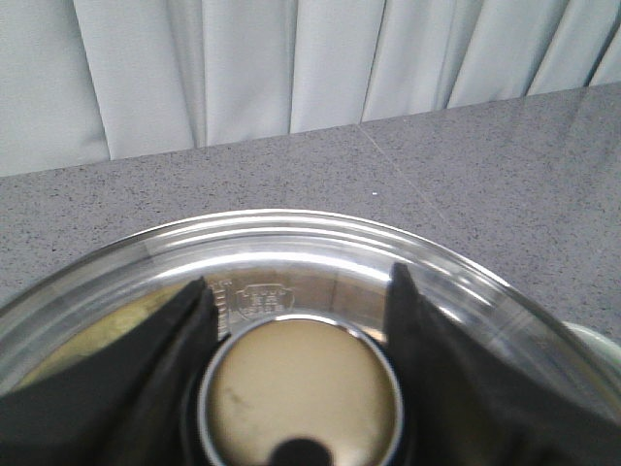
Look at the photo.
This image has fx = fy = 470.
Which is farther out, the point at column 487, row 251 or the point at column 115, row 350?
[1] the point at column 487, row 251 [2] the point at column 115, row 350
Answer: [1]
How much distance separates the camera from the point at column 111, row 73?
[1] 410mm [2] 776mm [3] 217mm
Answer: [1]
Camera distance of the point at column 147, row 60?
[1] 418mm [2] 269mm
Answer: [1]
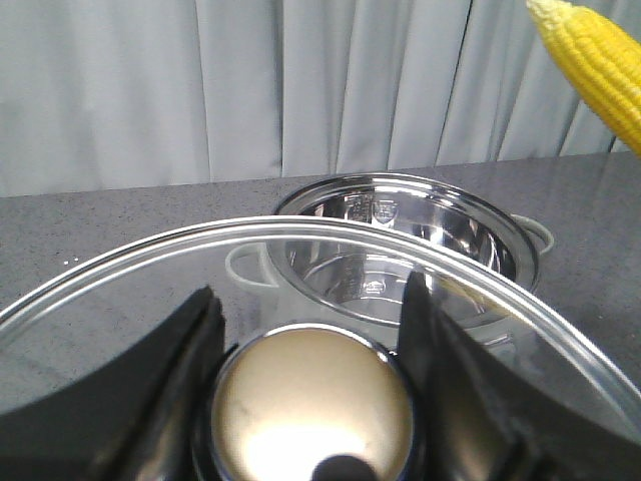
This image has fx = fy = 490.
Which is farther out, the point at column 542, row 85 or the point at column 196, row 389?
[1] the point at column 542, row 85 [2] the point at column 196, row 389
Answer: [1]
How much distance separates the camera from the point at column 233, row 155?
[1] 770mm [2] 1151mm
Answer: [1]
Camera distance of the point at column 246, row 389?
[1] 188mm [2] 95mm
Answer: [2]
